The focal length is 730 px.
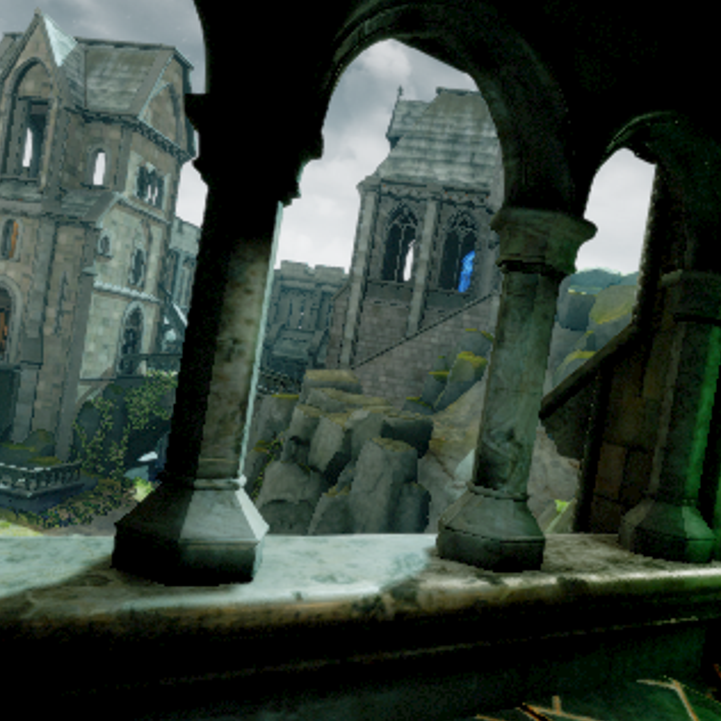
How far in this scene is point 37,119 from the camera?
43.6 metres

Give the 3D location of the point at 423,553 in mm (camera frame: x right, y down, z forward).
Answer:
(275, 837, 3134)

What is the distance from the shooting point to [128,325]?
39.9 meters

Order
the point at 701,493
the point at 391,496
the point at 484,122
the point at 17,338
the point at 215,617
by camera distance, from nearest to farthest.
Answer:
the point at 215,617
the point at 701,493
the point at 391,496
the point at 17,338
the point at 484,122

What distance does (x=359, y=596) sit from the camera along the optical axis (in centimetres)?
248

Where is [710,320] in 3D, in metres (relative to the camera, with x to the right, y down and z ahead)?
(1.86, -0.21, 3.82)

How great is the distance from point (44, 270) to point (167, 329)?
36.8ft

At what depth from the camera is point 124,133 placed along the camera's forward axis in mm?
37298

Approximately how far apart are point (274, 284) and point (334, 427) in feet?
118

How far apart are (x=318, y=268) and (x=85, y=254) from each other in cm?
2580

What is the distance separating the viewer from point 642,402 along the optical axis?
4.28 m

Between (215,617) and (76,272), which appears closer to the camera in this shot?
(215,617)

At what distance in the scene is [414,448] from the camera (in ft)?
78.8

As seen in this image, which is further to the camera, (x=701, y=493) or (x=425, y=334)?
(x=425, y=334)

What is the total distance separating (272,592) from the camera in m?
2.34

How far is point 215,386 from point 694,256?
2.77 meters

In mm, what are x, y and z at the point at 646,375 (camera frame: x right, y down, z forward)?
(1700, 90, 4275)

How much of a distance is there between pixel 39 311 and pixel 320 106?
120ft

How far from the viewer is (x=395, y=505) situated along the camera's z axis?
74.8 ft

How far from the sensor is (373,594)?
2.51m

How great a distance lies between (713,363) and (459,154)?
123ft

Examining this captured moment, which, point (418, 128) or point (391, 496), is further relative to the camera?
point (418, 128)

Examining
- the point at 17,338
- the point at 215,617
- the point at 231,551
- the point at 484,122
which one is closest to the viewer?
the point at 215,617
